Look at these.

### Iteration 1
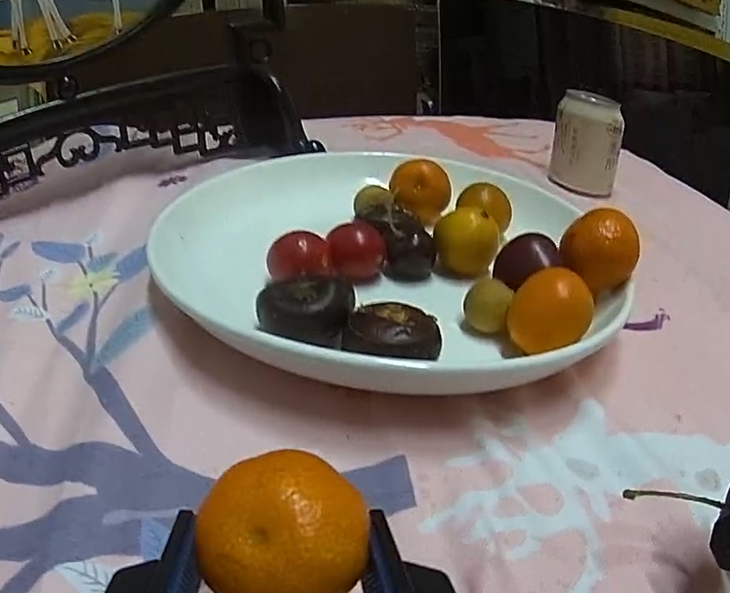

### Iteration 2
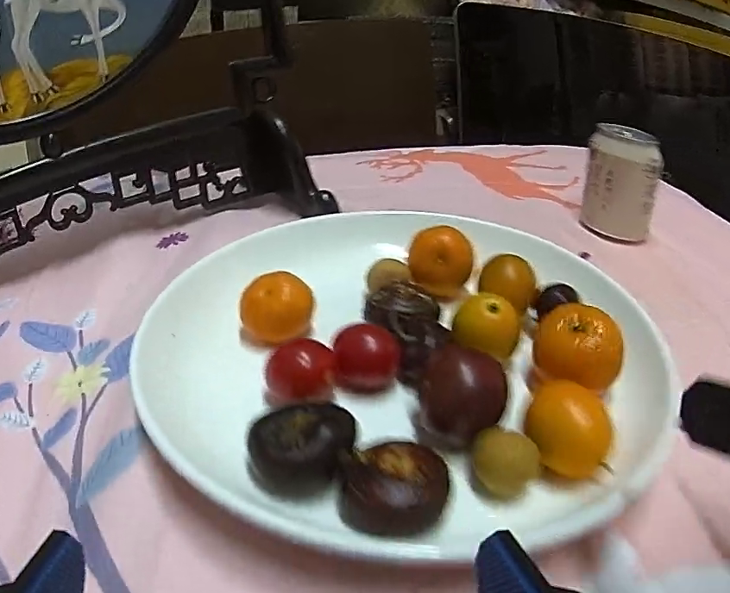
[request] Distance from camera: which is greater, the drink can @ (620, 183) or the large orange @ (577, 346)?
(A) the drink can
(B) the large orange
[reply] A
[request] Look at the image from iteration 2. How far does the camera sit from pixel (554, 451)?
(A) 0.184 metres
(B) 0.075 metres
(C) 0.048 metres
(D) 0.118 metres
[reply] A
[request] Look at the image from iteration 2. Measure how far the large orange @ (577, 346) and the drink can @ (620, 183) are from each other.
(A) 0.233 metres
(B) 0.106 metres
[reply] A
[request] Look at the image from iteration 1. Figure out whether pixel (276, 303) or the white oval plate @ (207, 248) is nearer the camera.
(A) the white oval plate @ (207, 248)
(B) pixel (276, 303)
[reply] B
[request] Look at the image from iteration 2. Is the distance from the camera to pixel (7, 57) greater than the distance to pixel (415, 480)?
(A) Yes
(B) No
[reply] A
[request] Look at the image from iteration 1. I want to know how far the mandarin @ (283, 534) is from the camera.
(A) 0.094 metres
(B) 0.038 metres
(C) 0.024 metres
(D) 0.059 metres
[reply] A
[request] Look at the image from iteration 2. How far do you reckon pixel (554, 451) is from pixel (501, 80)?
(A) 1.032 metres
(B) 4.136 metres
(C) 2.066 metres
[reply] A
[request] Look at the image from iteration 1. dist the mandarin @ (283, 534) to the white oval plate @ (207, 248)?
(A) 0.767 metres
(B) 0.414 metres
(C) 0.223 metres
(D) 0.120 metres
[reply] C
